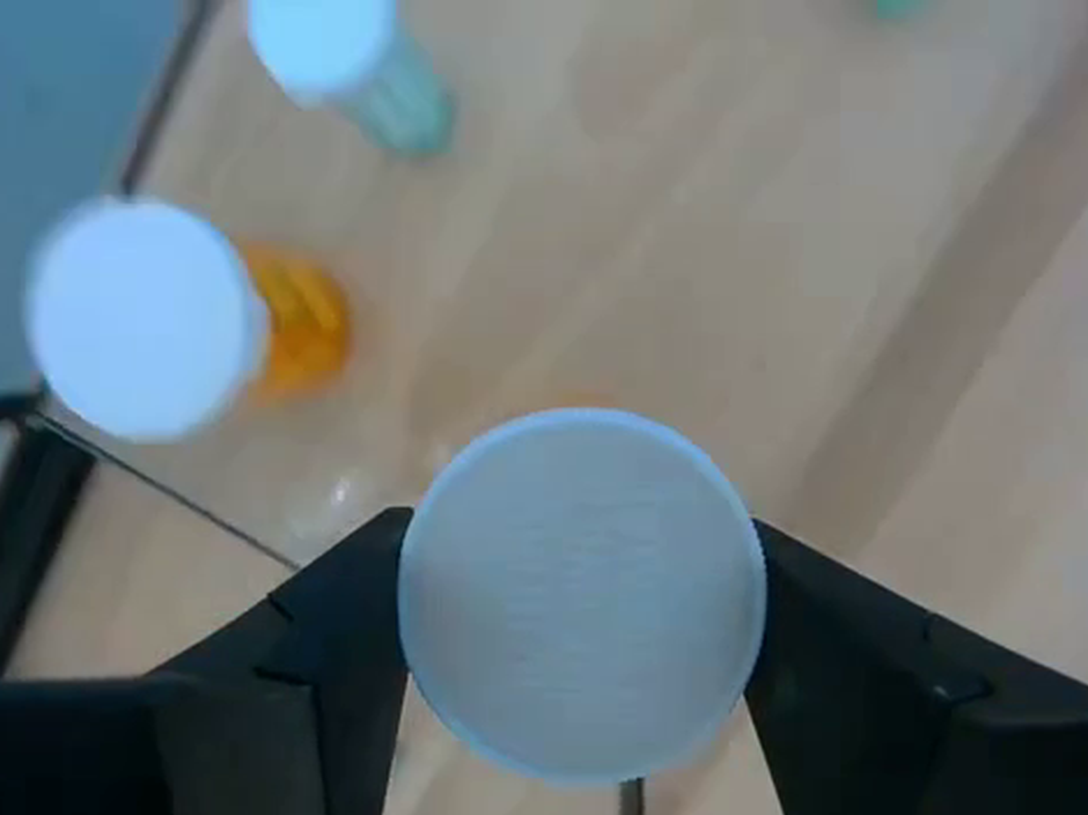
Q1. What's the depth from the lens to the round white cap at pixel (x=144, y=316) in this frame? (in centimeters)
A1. Roughly 14 centimeters.

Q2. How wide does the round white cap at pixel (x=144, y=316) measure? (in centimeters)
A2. Roughly 5 centimeters.

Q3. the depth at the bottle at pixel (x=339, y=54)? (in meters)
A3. Roughly 0.13 meters.

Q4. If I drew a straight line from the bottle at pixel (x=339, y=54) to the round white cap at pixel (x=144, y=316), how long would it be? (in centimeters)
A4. Roughly 6 centimeters.

